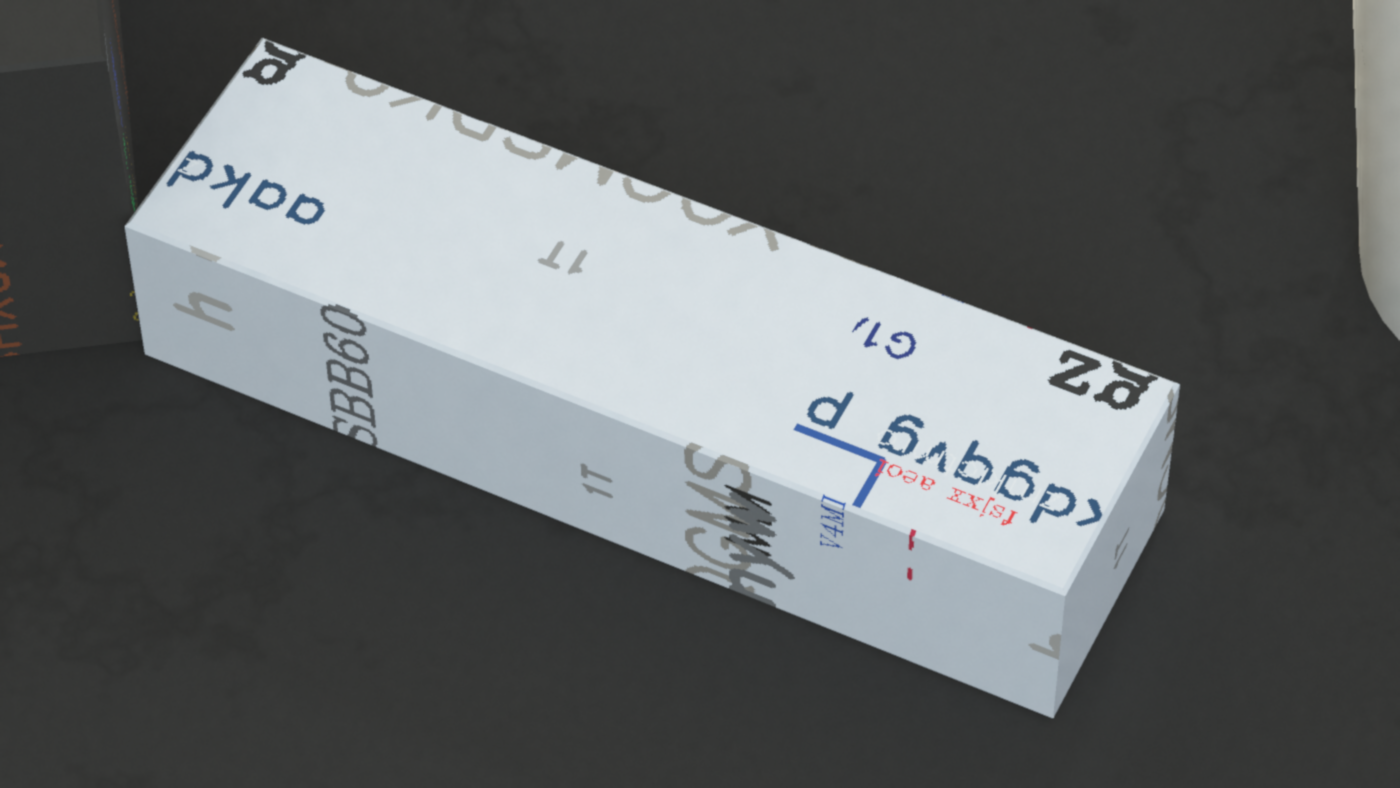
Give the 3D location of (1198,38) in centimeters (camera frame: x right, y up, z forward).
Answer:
(9.3, 6.7, 88.9)

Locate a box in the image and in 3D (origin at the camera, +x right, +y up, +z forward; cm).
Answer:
[656, 372], at (-0.7, 0.4, 79.5)

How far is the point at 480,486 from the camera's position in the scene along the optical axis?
82.5 centimetres

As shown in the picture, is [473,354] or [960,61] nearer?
[473,354]

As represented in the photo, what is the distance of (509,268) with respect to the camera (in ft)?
2.653

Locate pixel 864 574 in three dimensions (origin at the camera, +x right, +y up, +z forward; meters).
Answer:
(0.027, -0.030, 0.790)

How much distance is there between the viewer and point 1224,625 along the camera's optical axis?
80.9cm

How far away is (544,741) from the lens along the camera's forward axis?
795mm

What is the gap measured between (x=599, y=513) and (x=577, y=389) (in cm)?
3.0

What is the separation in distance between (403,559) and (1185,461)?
0.137 metres

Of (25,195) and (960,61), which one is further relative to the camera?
(960,61)

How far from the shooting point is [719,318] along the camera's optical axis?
31.57 inches

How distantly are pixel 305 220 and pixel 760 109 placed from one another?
10.4 cm

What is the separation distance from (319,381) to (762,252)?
0.081 meters

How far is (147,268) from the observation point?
0.822 meters

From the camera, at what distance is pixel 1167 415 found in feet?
2.604

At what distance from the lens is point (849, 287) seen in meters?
0.806
